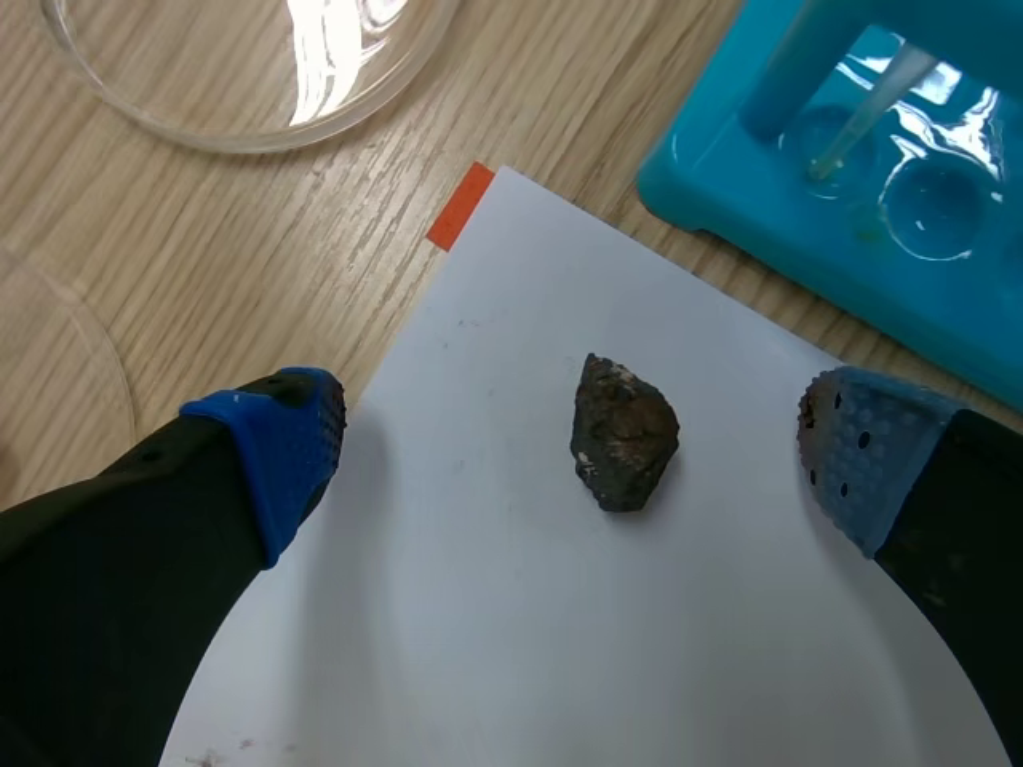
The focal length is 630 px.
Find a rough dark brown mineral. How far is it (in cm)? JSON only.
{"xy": [627, 424], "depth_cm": 10.3}
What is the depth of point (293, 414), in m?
0.094
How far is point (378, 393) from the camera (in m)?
0.126
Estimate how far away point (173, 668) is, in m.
0.077
